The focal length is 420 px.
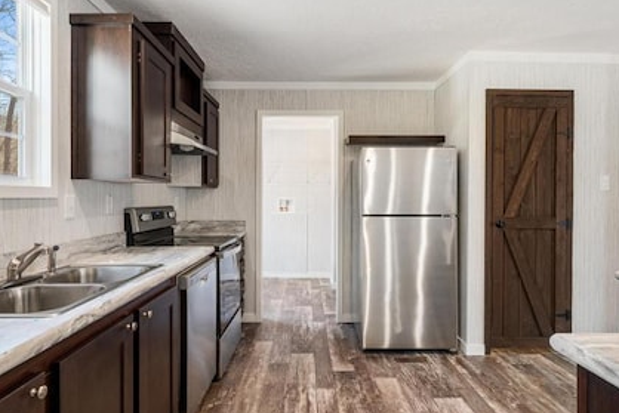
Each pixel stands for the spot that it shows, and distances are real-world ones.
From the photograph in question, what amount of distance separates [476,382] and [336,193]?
2.10m

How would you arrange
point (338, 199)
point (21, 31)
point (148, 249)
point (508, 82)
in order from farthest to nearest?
point (338, 199)
point (508, 82)
point (148, 249)
point (21, 31)

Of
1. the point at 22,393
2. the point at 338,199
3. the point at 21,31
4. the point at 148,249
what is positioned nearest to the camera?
the point at 22,393

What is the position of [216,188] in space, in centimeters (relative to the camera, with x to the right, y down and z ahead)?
(-94, -18, 429)

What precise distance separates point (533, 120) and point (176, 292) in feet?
10.0

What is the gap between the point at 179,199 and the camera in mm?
4085

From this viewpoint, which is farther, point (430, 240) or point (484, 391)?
point (430, 240)

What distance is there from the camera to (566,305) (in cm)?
348

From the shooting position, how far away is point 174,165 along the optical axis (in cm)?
378

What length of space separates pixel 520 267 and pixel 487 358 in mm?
779

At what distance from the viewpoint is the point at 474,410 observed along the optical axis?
8.18ft

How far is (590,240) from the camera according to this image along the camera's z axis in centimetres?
349

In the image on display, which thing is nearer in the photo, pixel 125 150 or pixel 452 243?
pixel 125 150

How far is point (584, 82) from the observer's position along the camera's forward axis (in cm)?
349

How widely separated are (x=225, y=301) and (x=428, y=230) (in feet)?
5.64

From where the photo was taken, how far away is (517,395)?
8.79ft

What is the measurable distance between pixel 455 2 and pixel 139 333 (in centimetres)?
249

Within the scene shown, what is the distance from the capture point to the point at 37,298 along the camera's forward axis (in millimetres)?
1587

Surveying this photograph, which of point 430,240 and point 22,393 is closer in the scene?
point 22,393

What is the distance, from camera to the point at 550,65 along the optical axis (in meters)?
3.48

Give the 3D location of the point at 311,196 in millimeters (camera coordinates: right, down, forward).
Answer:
(35, -163, 6707)

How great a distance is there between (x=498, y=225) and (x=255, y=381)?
7.32ft

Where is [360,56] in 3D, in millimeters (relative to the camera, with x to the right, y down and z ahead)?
(424, -1242, 3511)
